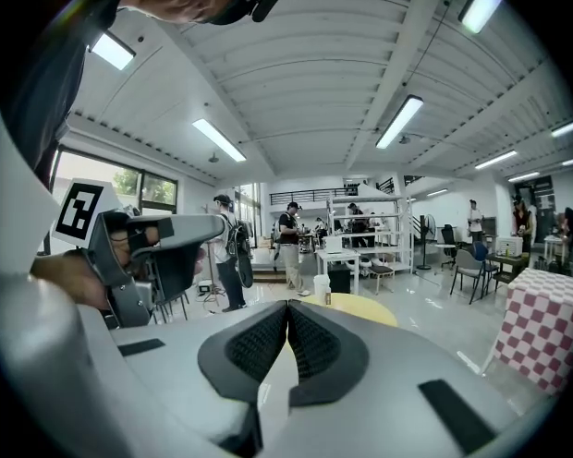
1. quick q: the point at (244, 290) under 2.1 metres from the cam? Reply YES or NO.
NO
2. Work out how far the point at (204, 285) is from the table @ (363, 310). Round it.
approx. 2.8 metres
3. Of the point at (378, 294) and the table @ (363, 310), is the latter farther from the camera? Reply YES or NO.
NO
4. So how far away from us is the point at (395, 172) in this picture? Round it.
approx. 3.1 metres
